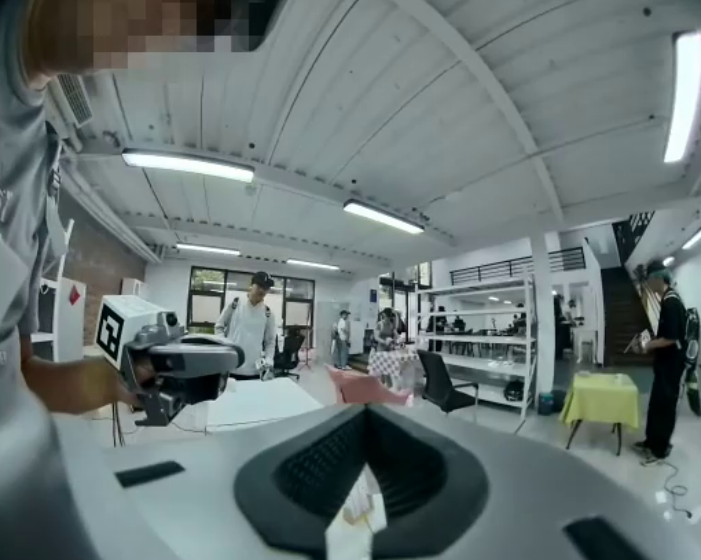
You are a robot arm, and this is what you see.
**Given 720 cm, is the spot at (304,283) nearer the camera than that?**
Yes

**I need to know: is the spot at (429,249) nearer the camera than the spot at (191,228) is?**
No

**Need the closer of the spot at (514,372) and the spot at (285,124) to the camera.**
The spot at (514,372) and the spot at (285,124) differ in depth, and the closer of them is the spot at (285,124).

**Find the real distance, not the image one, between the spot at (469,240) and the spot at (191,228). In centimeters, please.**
A straight line from the spot at (469,240) to the spot at (191,228) would be 489 cm long.

